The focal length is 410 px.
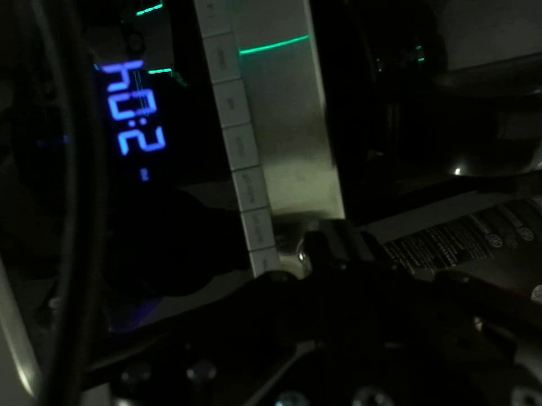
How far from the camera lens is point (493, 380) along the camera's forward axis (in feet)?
0.25

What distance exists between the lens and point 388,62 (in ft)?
0.66

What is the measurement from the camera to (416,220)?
0.858 feet

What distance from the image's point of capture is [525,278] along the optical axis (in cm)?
31.6

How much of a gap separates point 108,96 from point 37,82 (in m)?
0.02

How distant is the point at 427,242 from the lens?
1.025 ft

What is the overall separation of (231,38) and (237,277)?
0.09 metres

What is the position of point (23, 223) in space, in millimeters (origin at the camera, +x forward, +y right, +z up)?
(134, -81, -7)

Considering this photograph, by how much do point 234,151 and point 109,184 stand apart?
0.05 meters

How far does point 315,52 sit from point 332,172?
0.154 feet

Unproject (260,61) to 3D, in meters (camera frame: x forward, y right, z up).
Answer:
(0.154, -0.004, 0.053)

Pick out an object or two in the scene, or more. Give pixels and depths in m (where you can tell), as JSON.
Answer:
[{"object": "cable", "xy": [83, 197]}, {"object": "dark printed container", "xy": [486, 242], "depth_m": 0.318}]

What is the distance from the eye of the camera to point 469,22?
0.21 metres

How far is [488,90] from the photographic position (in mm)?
162

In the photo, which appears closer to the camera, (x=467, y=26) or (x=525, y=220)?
(x=467, y=26)

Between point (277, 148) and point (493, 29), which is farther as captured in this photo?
point (493, 29)

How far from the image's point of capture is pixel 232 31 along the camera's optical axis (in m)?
0.15

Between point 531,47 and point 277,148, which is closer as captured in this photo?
point 277,148
